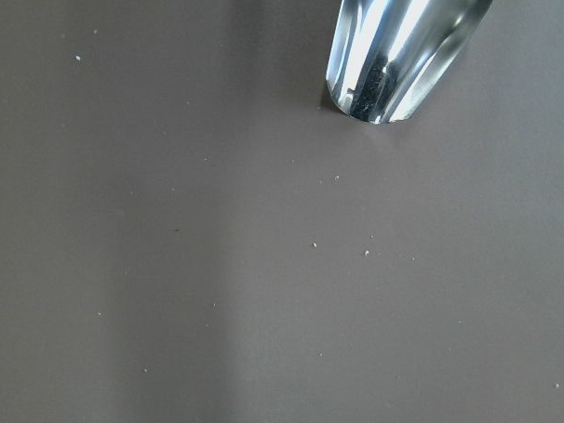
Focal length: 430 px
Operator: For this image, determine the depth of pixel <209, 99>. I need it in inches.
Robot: 13 in.
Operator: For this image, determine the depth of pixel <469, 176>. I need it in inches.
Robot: 13 in.
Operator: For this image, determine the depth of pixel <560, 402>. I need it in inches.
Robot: 14 in.
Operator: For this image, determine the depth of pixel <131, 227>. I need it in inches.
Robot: 13 in.
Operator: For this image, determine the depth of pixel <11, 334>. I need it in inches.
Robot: 13 in.
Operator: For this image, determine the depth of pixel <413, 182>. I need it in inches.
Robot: 13 in.
